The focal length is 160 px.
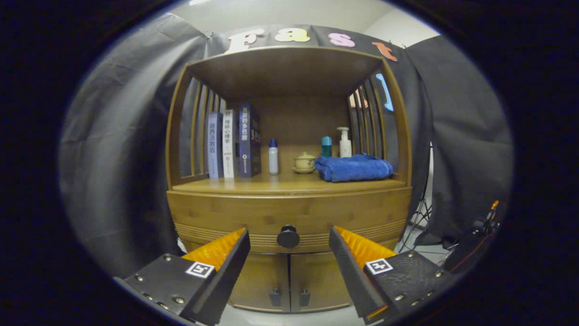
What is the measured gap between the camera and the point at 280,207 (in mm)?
263

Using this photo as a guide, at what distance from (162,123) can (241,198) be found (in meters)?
0.688

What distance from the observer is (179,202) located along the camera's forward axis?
259 mm

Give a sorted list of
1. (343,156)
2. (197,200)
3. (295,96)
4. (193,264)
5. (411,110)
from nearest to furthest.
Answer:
(193,264) → (197,200) → (343,156) → (295,96) → (411,110)

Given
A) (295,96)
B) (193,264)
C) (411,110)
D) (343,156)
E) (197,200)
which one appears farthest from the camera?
(411,110)

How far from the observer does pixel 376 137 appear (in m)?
0.409

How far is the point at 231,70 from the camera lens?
36.4cm

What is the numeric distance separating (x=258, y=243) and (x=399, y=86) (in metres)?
1.144

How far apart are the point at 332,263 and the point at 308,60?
23.47 inches

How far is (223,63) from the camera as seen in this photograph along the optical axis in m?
0.319

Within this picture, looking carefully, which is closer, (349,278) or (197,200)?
(349,278)

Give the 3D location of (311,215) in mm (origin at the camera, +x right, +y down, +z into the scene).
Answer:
(40, 109, 264)

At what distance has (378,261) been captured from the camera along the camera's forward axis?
6.4 centimetres

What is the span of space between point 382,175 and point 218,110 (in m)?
0.594

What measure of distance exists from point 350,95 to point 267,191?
57.3 cm

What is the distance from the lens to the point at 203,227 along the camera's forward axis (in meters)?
0.261

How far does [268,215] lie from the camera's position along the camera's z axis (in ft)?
0.862

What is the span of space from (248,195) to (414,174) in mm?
933

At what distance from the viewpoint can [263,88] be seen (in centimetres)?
52.9

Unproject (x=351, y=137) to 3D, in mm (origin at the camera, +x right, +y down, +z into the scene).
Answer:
(250, -121, 587)

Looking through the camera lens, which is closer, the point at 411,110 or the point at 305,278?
the point at 305,278

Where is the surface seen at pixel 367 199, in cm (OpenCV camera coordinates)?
(15.0, 7.9, 26.5)

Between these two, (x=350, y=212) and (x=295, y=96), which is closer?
(x=350, y=212)
